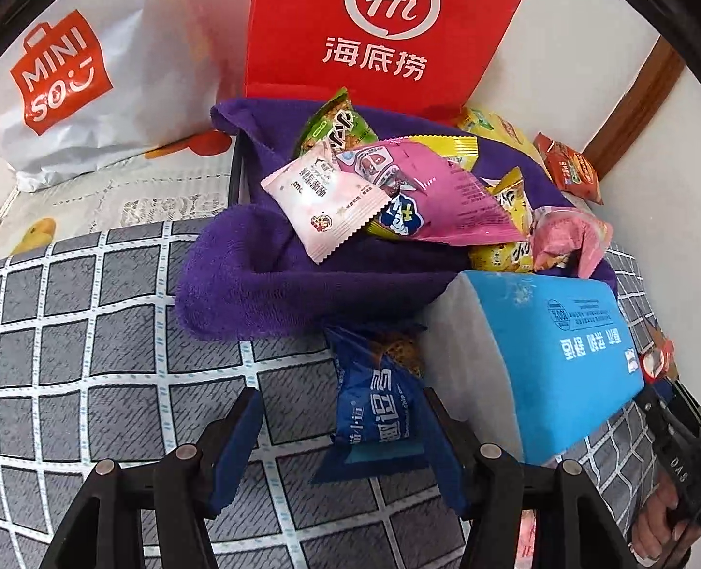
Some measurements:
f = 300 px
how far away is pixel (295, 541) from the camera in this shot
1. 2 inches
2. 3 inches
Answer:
2
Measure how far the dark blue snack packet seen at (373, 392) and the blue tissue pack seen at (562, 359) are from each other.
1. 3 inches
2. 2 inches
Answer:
1
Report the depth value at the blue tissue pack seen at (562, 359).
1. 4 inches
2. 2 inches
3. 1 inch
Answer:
1
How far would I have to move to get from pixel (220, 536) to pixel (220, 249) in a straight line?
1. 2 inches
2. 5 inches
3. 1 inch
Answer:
2
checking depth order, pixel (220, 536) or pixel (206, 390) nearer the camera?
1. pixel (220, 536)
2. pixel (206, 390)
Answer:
1
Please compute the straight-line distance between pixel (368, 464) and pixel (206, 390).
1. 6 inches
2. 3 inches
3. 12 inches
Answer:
2
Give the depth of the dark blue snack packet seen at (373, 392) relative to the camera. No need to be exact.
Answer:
4 inches
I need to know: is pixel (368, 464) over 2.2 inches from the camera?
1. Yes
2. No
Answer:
1
